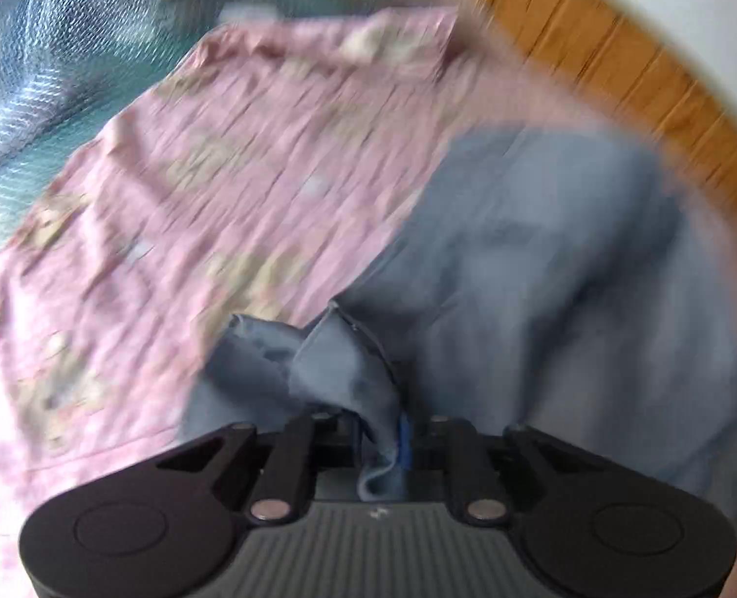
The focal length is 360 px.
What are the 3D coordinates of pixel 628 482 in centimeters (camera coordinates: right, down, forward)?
(5.3, 3.7, 5.2)

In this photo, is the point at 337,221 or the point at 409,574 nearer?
the point at 409,574

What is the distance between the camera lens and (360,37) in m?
0.328

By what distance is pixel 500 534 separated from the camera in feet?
0.154

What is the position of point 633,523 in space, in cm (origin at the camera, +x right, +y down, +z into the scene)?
(4.8, 4.0, 4.3)

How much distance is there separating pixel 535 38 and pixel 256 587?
699mm

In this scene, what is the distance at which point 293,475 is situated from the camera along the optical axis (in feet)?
0.218

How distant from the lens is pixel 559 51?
1.477 feet

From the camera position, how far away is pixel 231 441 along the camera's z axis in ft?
0.264

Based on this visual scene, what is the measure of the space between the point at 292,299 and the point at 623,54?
26.77 inches

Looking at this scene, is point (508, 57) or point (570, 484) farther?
point (508, 57)

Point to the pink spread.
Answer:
(221, 181)

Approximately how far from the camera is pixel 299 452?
7.7 centimetres

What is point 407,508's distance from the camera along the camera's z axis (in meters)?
0.057

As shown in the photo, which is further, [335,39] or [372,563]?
[335,39]

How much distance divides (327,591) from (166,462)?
2.00 inches

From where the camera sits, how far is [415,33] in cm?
35.9

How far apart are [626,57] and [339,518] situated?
2.434 feet
